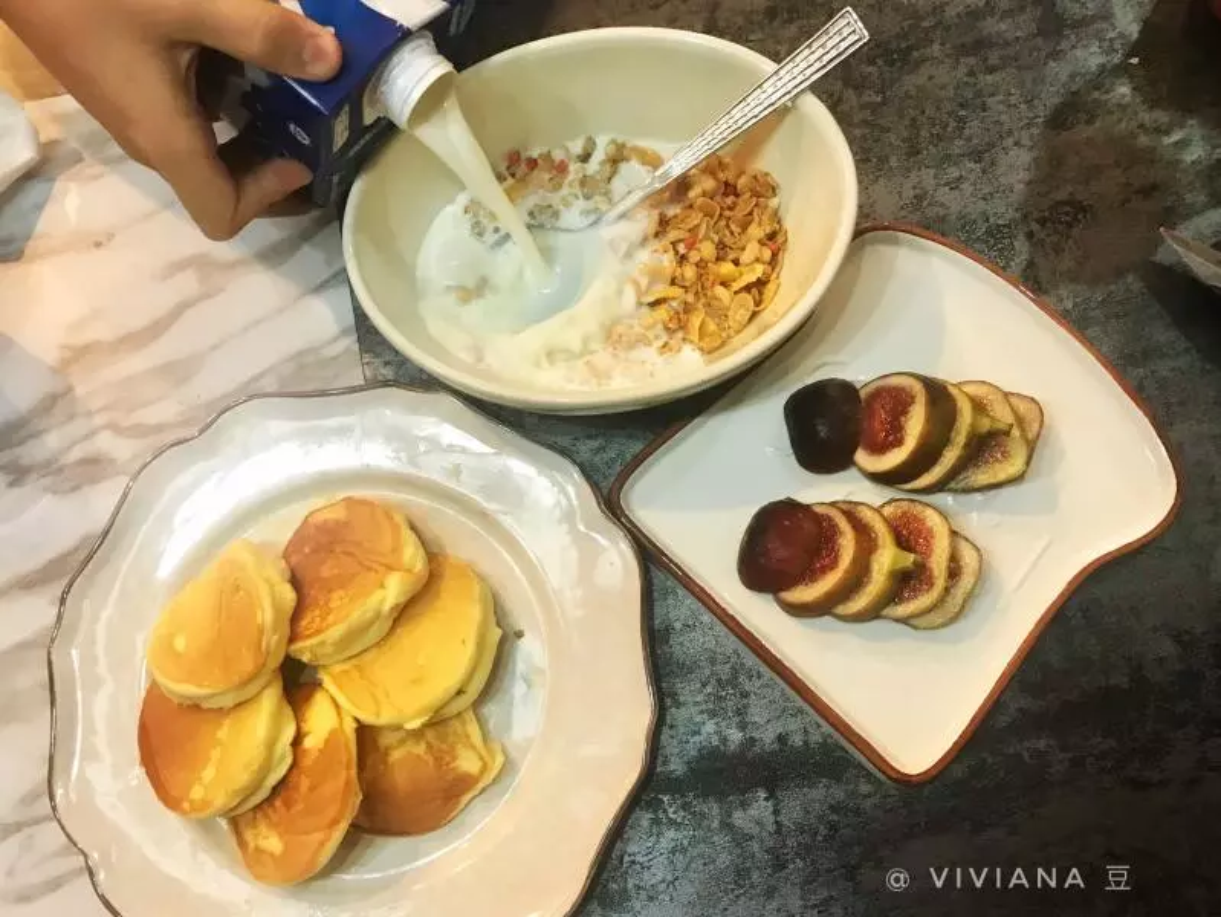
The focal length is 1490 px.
### Along its longest axis, how long is the fig slice at [929, 550] (cm)? Format: JSON
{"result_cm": 3.9}

### Hey, how wide's the ceramic bowl (cm)? Format: JSON
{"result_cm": 18.3}

### the depth at the ceramic bowl (cm)? Format: JSON
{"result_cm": 56.3}

### Depth of the fig slice at [929, 550] from the viewer (cm)? Format: JSON
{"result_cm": 51.3}

